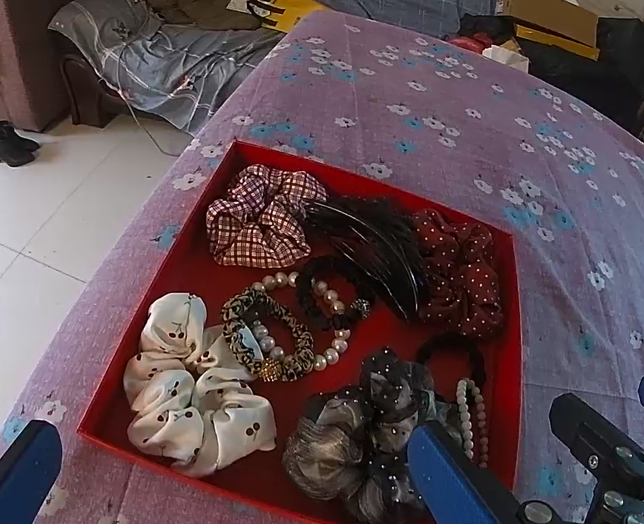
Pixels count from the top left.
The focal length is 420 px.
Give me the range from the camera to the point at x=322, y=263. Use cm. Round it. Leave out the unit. 27
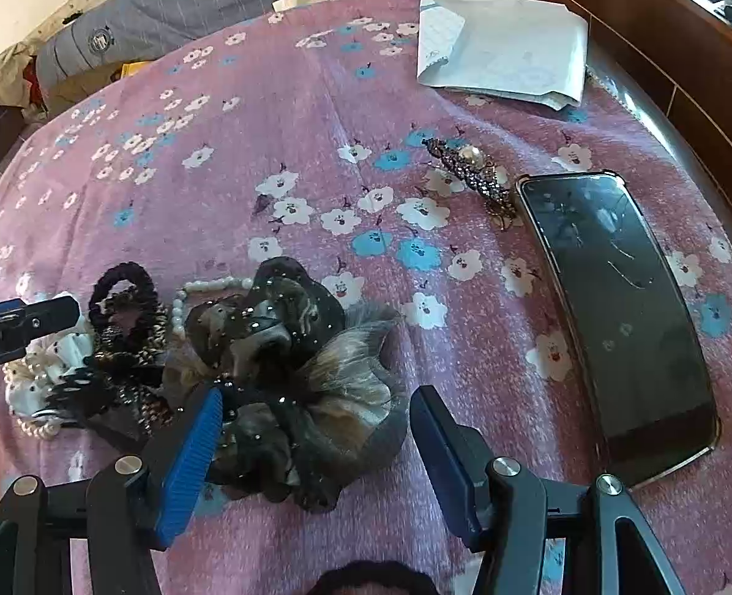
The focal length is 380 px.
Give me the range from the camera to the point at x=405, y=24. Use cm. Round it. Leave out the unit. 31
